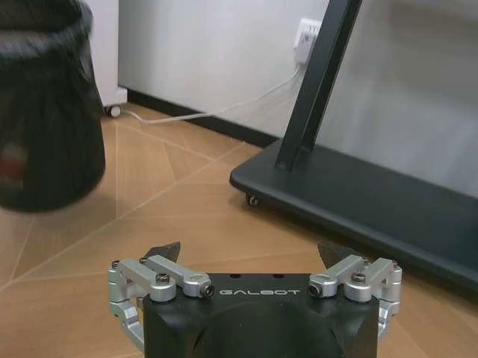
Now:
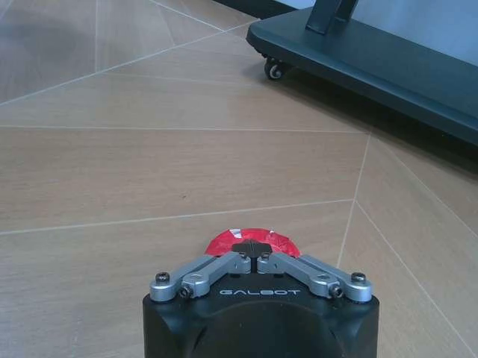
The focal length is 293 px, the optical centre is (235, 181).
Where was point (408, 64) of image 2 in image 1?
[357, 189]
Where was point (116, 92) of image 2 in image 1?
[131, 235]
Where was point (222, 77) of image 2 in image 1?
[212, 209]
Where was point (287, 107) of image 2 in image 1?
[263, 232]
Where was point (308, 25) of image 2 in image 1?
[277, 164]
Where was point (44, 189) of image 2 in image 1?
[82, 330]
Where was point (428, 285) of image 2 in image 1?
out of view
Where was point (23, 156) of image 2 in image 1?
[67, 303]
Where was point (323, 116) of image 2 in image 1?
[293, 237]
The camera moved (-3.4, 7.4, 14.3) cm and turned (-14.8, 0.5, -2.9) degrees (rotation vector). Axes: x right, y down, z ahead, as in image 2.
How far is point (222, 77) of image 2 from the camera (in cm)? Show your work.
Match in image 1: (212, 209)
Lens distortion: small
Corrected for the turn = (212, 209) rotated by (14.8, -0.5, 2.9) degrees = (210, 132)
Disparity in y = 132 − 77 = 55 px
Pixels from centre = 132 − 181 = -49 px
Depth = (focal length × move down − pixels from centre × move ahead) ÷ disparity = (293 × 7.4 − (-49) × 14.3) ÷ 55 = (2168.2 − (-700.7)) ÷ 55 = 2868.9 ÷ 55 = 52.2 cm
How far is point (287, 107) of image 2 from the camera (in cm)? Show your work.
Match in image 1: (263, 232)
Lens distortion: small
Corrected for the turn = (263, 232) rotated by (14.8, -0.5, 2.9) degrees = (259, 157)
Disparity in y = 157 − 107 = 50 px
Pixels from centre = 157 − 181 = -24 px
Depth = (focal length × move down − pixels from centre × move ahead) ÷ disparity = (293 × 7.4 − (-24) × 14.3) ÷ 50 = (2168.2 − (-343.2)) ÷ 50 = 2511.4 ÷ 50 = 50.2 cm
